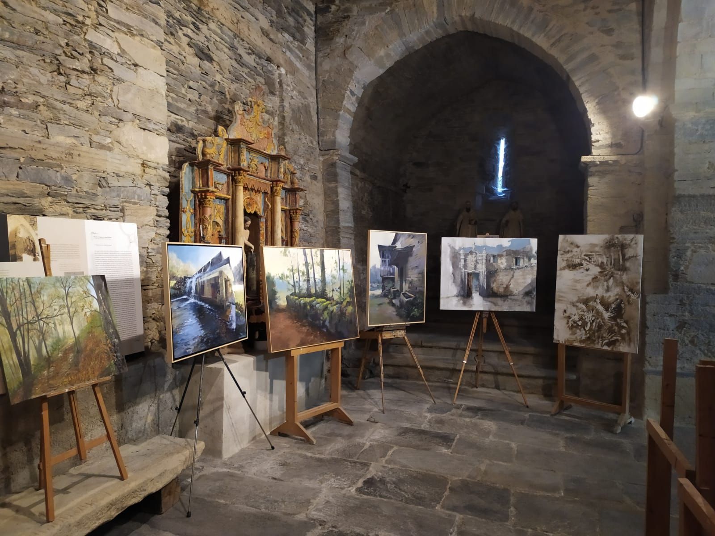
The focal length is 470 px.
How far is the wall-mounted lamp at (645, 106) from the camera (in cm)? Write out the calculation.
Endpoints: (632, 103), (657, 103)
Actual size ≈ 22.8 cm
Size in pixels = 657 − 632 = 25 px
Distance = focal length × actual size ÷ size in pixels = 470 × 22.8 ÷ 25 = 428.6 cm
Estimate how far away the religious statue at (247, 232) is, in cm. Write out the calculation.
Endpoints: (246, 216), (250, 252)
Actual size ≈ 32.2 cm
Size in pixels = √((250 − 246)² + (252 − 216)²) = 36 px
Distance = focal length × actual size ÷ size in pixels = 470 × 32.2 ÷ 36 = 420.4 cm
